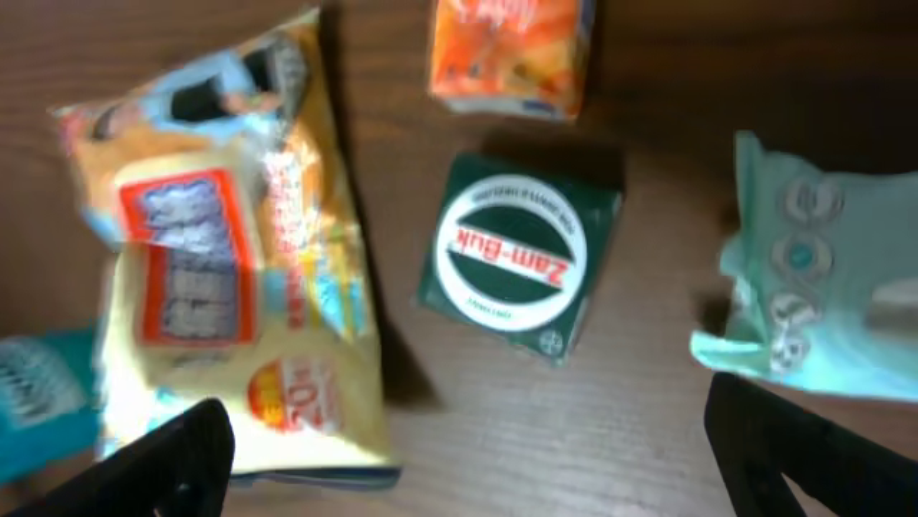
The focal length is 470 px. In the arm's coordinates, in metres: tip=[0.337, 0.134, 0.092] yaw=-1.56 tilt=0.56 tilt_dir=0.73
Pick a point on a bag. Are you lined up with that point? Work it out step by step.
Bag: pixel (240, 325)
Spot straight below the gripper: (539, 351)
Error right in the picture ≈ -0.120 m
Error up in the picture ≈ 0.003 m
Picture right, in the arm's axes = (cos(yaw), sin(yaw)) = (cos(-1.56), sin(-1.56)) = (0.011, -1.000)
Picture up, in the arm's axes = (-sin(yaw), cos(yaw)) = (1.000, 0.011)
Move = error right × picture right + error up × picture up = -0.120 × (0.011, -1.000) + 0.003 × (1.000, 0.011) = (0.002, 0.120) m
New position = tip + move = (0.337, 0.134) + (0.002, 0.120) = (0.339, 0.254) m
Distance to move = √(0.002² + 0.120²) = 0.120 m
Lined up (within 0.02 m)? 0.120 ≥ 0.02, so no
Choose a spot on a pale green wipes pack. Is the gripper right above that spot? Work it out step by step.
Pale green wipes pack: pixel (821, 256)
Spot straight below the gripper: (539, 351)
Error right in the picture ≈ 0.078 m
Error up in the picture ≈ 0.035 m
Picture right, in the arm's axes = (cos(yaw), sin(yaw)) = (cos(-1.56), sin(-1.56)) = (0.011, -1.000)
Picture up, in the arm's axes = (-sin(yaw), cos(yaw)) = (1.000, 0.011)
Move = error right × picture right + error up × picture up = 0.078 × (0.011, -1.000) + 0.035 × (1.000, 0.011) = (0.036, -0.078) m
New position = tip + move = (0.337, 0.134) + (0.036, -0.078) = (0.373, 0.056) m
Distance to move = √(0.036² + (-0.078)²) = 0.086 m
Lined up (within 0.02 m)? 0.086 ≥ 0.02, so no
